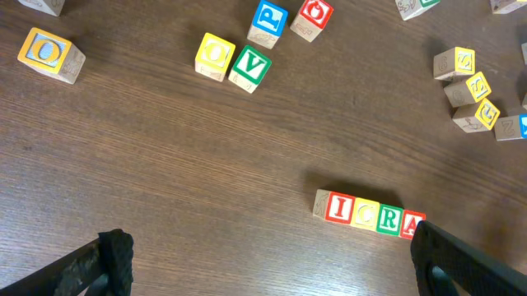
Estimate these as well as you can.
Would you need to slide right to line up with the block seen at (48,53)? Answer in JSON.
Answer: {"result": false}
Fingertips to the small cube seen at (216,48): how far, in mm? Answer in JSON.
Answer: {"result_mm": 205}
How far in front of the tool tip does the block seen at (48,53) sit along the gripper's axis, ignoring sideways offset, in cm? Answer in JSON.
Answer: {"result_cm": 15.7}
